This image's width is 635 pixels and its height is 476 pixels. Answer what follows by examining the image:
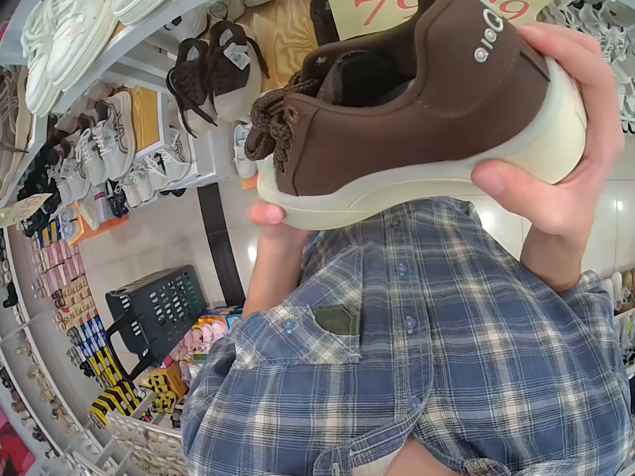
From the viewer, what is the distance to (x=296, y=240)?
0.330m

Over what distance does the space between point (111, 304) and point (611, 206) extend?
3138mm

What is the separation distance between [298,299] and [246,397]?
107 millimetres

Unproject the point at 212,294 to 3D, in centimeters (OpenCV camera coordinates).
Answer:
(-70.1, 35.0, 175.6)

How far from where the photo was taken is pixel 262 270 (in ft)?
1.149

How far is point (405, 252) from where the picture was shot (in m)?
0.295

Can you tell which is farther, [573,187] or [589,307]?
[589,307]

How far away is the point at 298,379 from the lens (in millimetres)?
197

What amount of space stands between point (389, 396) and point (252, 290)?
0.810ft

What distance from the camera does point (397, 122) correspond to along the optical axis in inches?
4.08

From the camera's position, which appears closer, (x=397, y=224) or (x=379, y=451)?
(x=379, y=451)

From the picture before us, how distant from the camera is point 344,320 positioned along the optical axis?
0.728 ft

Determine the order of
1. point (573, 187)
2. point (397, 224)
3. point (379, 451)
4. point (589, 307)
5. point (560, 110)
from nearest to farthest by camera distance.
point (560, 110) < point (573, 187) < point (379, 451) < point (589, 307) < point (397, 224)

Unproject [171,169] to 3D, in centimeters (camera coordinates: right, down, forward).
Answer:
(-55.1, -25.7, 94.5)

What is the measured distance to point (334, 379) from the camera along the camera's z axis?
0.191 meters

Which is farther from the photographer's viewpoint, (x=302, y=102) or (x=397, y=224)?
(x=397, y=224)

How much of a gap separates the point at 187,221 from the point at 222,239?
302mm

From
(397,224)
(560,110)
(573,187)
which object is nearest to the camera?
(560,110)

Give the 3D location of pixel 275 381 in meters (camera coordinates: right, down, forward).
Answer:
(-0.037, 0.112, 0.204)

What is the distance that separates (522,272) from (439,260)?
3.97 inches

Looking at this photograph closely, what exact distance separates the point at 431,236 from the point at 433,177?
0.653 feet

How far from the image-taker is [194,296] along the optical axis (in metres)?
1.583

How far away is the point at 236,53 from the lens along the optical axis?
1.578 ft
